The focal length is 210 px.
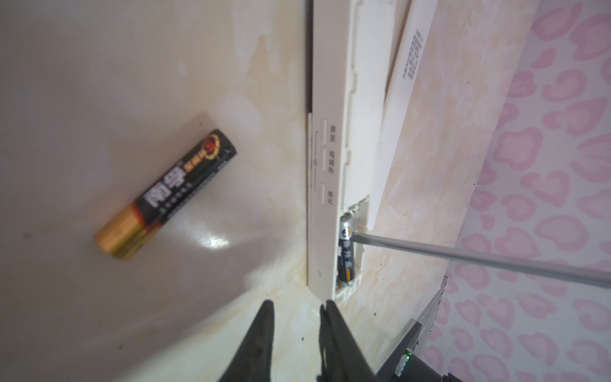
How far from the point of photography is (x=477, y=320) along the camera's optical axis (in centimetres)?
56.8

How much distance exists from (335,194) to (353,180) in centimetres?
1.1

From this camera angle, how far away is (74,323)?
0.06 meters

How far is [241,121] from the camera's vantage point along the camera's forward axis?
0.08 metres

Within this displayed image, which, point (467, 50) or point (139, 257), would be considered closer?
point (139, 257)

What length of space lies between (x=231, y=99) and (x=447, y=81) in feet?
0.72

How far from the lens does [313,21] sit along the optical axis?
0.285 feet

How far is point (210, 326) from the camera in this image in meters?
0.09

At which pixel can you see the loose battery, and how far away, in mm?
(167, 195), 60 mm

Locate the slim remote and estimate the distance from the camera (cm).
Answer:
[330,99], 8.4 cm

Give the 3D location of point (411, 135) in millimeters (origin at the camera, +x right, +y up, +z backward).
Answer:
(98, 44, -182)

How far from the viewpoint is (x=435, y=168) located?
25.1 centimetres

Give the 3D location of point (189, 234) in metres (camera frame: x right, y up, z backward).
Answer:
(-0.039, -0.015, -0.077)

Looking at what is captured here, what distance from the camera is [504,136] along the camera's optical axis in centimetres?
50.5

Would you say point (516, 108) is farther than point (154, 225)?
Yes

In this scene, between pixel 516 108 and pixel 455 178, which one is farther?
pixel 516 108

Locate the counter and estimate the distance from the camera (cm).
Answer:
(132, 66), 5.5 cm

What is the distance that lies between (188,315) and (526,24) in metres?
0.63

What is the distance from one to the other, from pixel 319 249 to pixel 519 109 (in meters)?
0.65

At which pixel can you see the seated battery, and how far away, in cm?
(346, 251), 12.0 cm

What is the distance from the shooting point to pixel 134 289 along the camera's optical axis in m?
0.07

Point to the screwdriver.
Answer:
[463,255]
